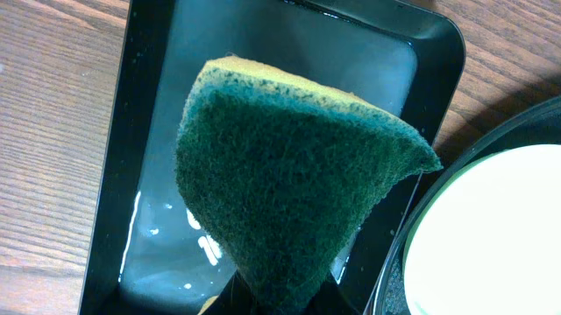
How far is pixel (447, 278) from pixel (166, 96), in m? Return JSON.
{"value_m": 0.268}
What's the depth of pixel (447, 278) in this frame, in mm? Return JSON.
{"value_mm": 241}
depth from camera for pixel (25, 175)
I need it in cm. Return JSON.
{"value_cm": 20.3}
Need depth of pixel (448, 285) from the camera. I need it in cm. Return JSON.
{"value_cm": 24.3}
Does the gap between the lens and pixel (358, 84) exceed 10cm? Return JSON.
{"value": true}
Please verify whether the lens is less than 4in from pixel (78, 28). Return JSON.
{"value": false}
